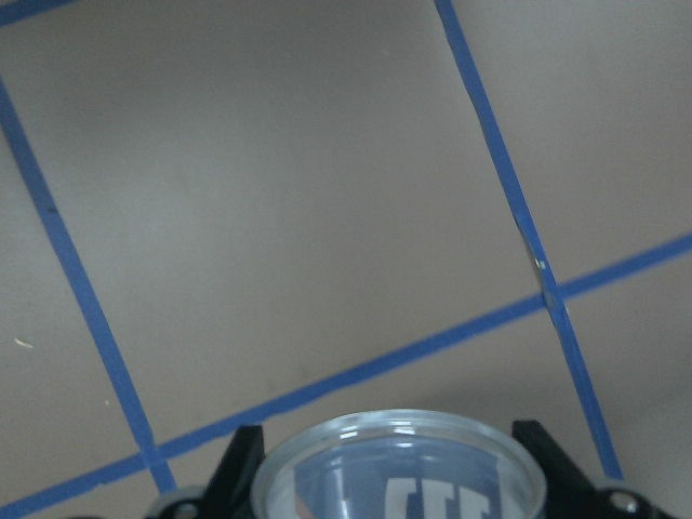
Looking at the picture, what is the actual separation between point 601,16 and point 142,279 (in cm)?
29.8

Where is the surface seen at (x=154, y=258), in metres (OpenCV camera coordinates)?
(-0.104, -0.001, 0.270)

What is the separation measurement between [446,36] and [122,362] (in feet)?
0.827

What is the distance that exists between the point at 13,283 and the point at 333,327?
0.171m

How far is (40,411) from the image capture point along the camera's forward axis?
0.876 ft

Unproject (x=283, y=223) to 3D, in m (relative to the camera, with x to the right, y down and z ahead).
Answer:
(-0.035, -0.021, 0.275)

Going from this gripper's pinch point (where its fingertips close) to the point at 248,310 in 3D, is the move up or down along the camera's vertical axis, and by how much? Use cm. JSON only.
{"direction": "up", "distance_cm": 3.1}

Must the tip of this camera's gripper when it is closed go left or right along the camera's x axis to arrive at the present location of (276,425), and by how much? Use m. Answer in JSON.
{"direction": "left", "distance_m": 0.052}

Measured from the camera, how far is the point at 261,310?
0.276 meters

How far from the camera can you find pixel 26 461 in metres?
0.267

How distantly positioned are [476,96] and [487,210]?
6.4 cm

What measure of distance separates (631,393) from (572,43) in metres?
0.207

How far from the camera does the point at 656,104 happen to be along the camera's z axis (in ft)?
0.958

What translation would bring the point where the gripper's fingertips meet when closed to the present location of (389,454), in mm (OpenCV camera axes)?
(0, 0, -10)

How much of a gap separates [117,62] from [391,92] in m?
0.147

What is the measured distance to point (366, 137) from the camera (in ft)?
0.911

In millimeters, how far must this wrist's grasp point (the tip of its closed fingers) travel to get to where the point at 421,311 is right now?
130

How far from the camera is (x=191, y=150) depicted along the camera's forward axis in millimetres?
270

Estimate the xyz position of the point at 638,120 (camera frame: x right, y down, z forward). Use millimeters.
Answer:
(170, -82, 292)

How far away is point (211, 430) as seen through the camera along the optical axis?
10.86 inches

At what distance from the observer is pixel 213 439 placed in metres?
0.276

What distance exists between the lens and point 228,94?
0.886 feet
